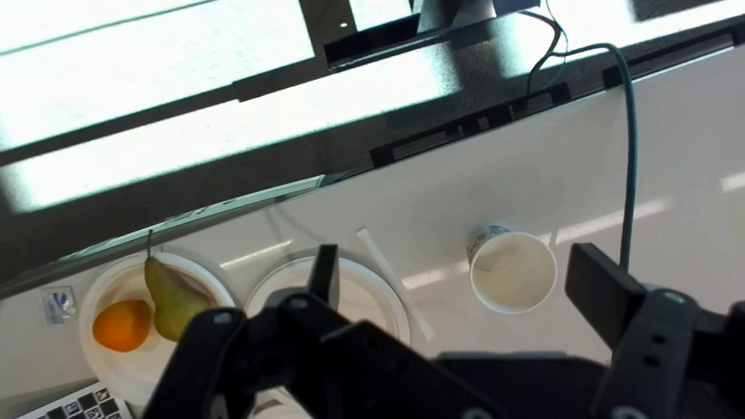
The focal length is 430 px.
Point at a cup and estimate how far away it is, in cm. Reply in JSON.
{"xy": [513, 273], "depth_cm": 50.8}
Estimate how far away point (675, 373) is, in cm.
8.2
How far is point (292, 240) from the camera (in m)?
0.564
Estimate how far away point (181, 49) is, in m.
1.425
